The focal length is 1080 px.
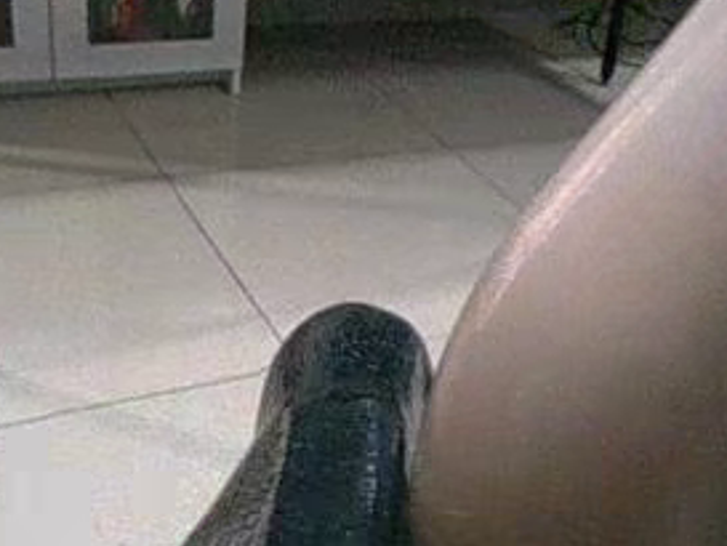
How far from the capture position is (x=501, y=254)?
0.06m

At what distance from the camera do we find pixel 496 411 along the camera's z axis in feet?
0.19

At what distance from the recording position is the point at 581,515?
0.06 meters

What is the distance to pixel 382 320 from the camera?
11.1cm

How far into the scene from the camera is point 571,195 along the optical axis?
0.06 metres

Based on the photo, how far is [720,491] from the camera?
0.183 feet
